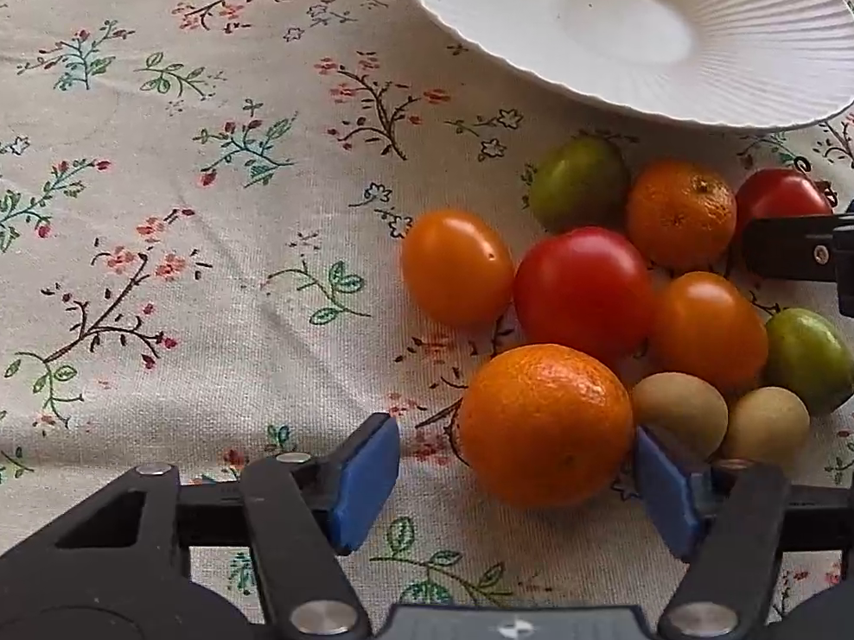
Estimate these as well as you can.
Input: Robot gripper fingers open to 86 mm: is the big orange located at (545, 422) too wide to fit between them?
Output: nope
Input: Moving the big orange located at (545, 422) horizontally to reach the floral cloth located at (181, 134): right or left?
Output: left
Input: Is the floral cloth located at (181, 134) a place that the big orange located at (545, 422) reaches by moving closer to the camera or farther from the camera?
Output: farther
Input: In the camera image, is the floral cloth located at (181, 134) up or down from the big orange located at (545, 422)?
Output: up
